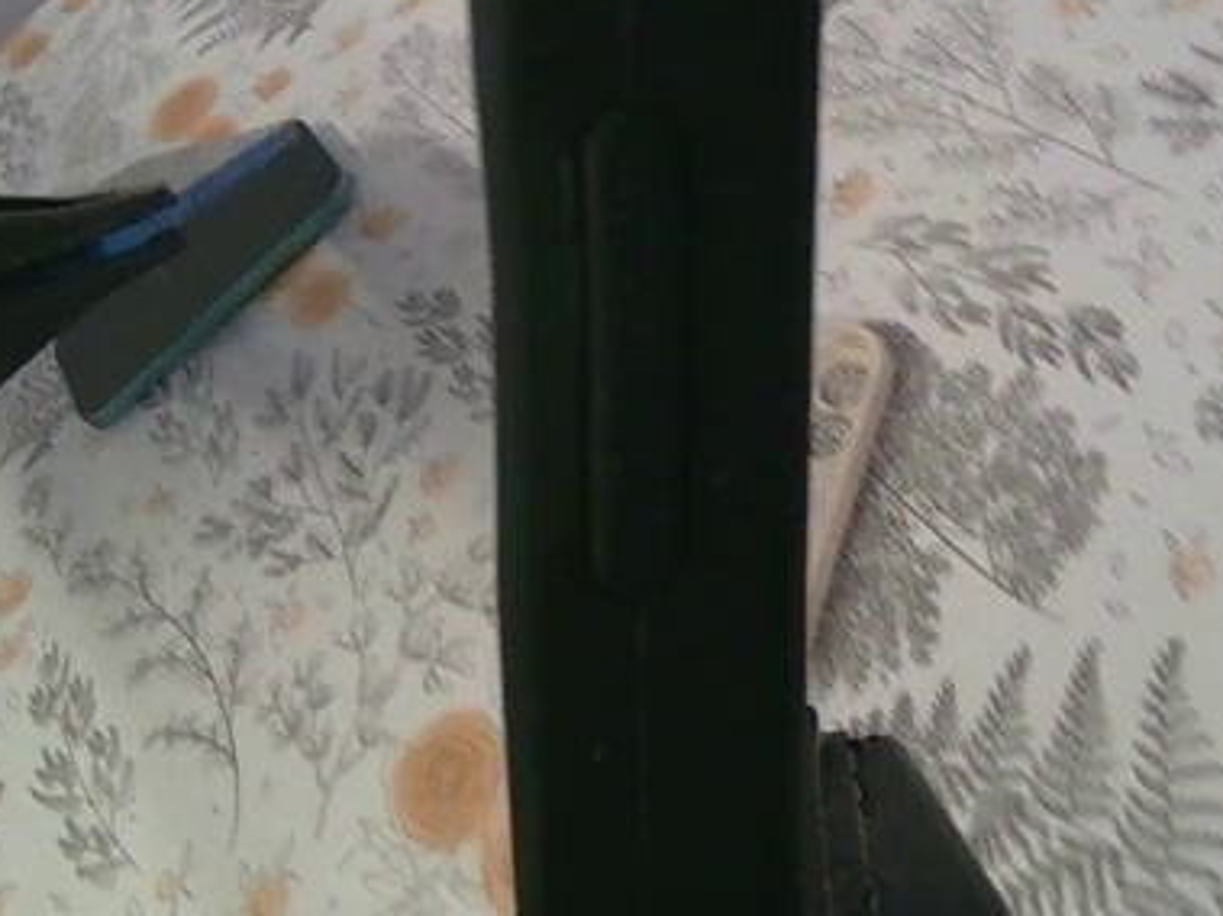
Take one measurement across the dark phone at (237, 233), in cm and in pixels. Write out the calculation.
True size: about 14.6 cm
Endpoints: (72, 389), (328, 148)
Size in pixels = sqrt((328 - 72)^2 + (389 - 148)^2) = 352 px
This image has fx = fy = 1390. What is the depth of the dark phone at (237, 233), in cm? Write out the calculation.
Distance = focal length * true size / size in pixels = 1390 * 14.6 / 352 = 57.7 cm
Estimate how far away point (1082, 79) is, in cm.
44.7
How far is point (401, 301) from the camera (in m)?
0.53
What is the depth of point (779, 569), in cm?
6.0
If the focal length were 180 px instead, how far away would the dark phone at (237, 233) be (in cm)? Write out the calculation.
Distance = focal length * true size / size in pixels = 180 * 14.6 / 352 = 7.5 cm
